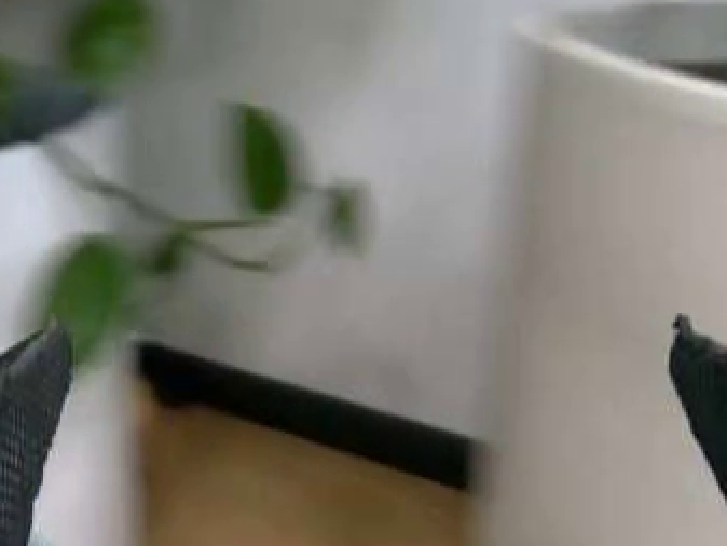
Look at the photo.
Comparing the spot at [382, 20] and the spot at [633, 307], the more distant object is the spot at [382, 20].
Between the spot at [680, 57] and the spot at [372, 452], the object deeper in the scene is the spot at [372, 452].
The camera is separated from the spot at [393, 404] by 0.98 m.
The depth of the spot at [689, 467] is 0.32 m.
The spot at [221, 255] is at a depth of 1.04 m.
Straight-line distance, the spot at [393, 404] to the spot at [221, 255]: 0.31 m.
The actual distance between the spot at [382, 20] and the spot at [689, 467] is close to 0.63 m.
